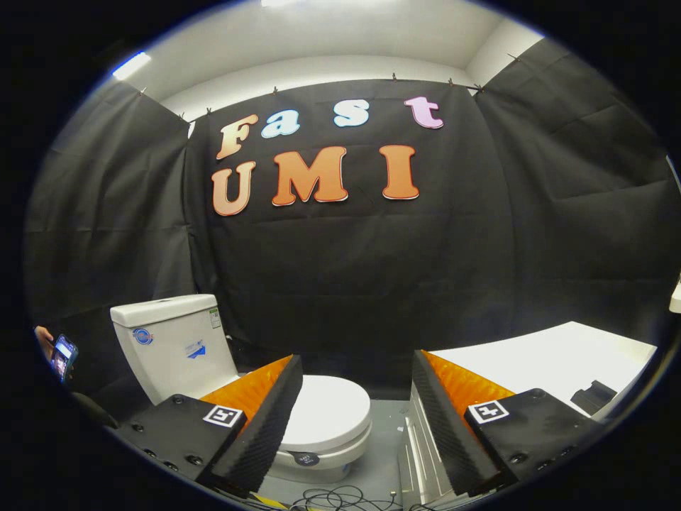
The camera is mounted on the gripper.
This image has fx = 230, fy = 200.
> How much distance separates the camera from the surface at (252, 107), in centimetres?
About 127.3cm.
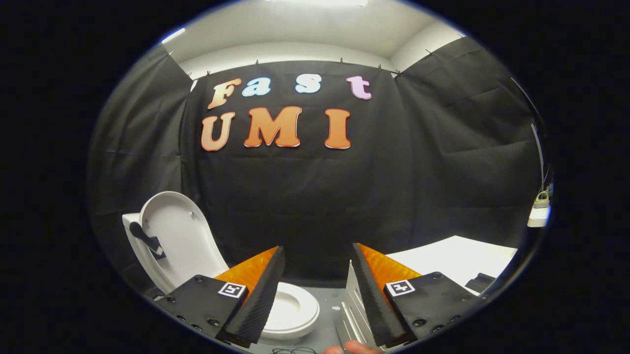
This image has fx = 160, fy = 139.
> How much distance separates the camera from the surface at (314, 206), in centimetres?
About 105.6cm.
